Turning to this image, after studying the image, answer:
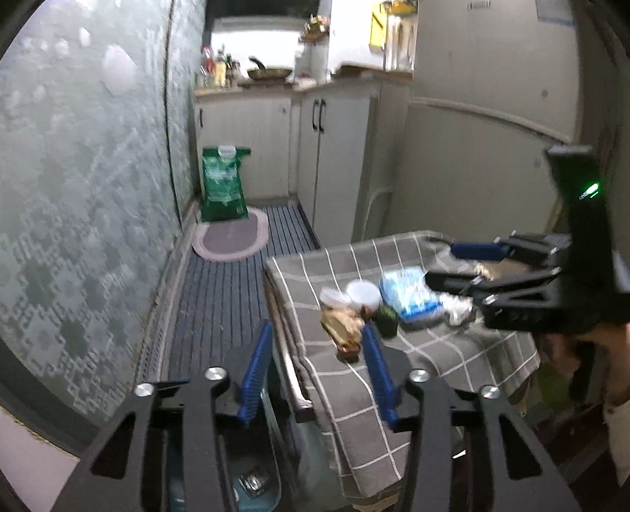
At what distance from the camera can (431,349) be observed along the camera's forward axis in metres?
0.202

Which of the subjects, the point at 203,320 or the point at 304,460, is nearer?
the point at 304,460

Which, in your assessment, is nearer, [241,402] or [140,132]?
[241,402]

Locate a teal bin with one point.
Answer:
[253,483]

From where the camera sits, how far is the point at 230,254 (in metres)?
1.083

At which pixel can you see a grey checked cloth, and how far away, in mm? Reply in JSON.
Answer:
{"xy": [360, 393], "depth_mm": 161}

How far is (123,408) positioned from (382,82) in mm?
662

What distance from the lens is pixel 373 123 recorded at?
0.538 meters

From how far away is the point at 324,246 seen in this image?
1.032 m

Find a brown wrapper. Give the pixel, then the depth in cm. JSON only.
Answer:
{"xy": [341, 325], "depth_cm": 21.8}

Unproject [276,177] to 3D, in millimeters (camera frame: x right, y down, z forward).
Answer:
(-232, -466, 1442)

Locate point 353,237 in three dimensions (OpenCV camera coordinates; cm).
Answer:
(11.1, -5.4, 71.5)

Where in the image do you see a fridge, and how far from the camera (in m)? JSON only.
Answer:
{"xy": [503, 114], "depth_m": 0.244}

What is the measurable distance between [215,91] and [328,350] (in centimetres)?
139.3

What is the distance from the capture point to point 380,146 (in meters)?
0.566

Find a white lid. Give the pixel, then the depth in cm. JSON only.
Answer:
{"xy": [362, 293], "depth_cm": 26.6}

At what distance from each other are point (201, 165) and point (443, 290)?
143.2 cm

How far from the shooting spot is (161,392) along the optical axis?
65 mm

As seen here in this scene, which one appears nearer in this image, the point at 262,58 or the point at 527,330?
the point at 527,330

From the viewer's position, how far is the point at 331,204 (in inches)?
34.83

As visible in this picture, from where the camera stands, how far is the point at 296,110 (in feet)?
4.031

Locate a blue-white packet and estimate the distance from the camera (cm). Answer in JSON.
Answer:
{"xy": [409, 293], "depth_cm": 25.8}

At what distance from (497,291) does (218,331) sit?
0.777m
